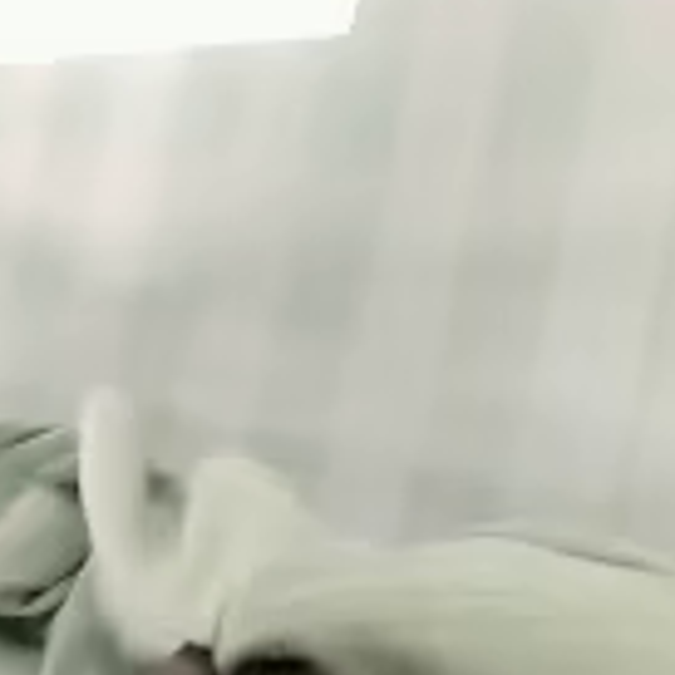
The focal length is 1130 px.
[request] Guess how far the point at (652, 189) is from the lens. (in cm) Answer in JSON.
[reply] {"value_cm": 42.2}
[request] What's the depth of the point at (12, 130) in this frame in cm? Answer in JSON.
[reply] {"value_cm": 56.7}
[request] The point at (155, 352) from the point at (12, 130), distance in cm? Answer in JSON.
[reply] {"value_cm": 15.2}
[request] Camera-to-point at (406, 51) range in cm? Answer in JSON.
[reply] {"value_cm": 47.4}
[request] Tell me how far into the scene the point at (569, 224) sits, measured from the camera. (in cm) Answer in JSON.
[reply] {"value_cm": 43.4}
